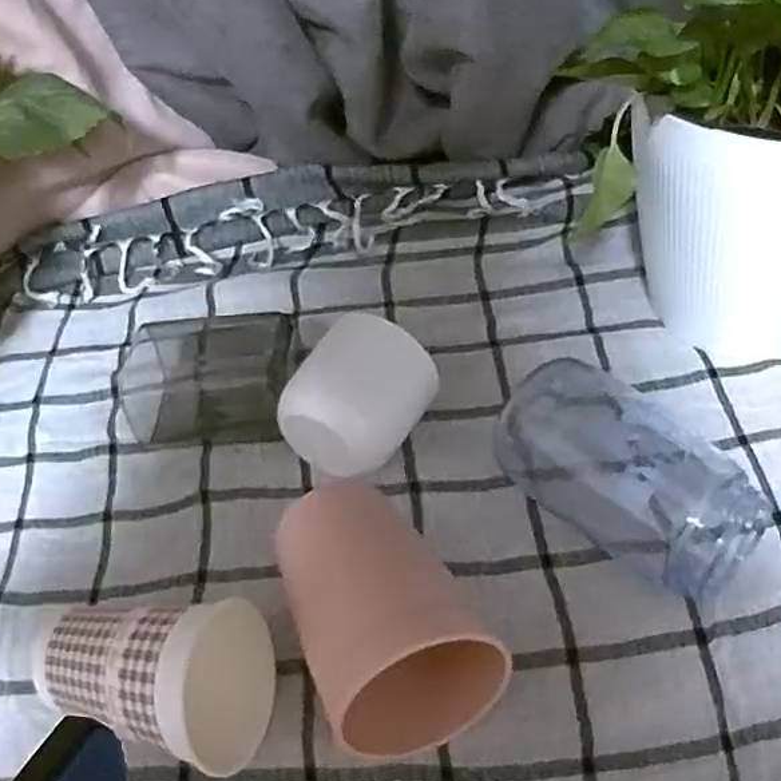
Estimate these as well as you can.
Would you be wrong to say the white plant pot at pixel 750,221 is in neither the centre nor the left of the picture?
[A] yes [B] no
[B] no
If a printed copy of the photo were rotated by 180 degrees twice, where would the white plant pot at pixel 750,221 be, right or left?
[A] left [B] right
[B] right
